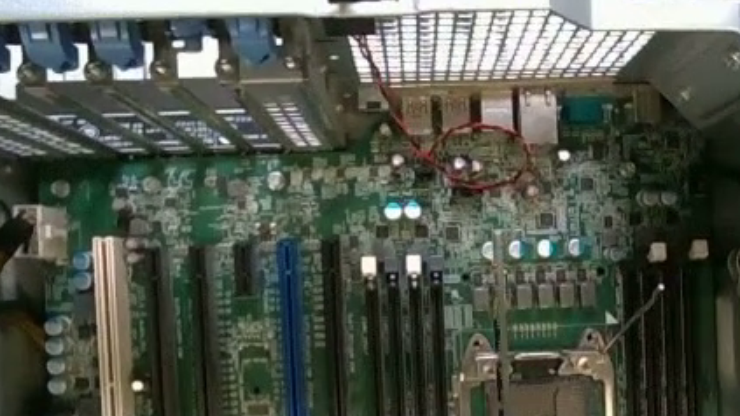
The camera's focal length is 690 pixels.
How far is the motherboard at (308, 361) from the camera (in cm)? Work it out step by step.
True size ≈ 31.0 cm
Endpoints: (50, 395), (692, 312)
Size in pixels = √((692 - 50)² + (395 - 312)²) = 647 px
Depth = focal length · true size / size in pixels = 690 · 31.0 / 647 = 33.1 cm
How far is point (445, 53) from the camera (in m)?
0.262
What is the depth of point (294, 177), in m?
0.331
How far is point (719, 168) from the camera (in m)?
0.327
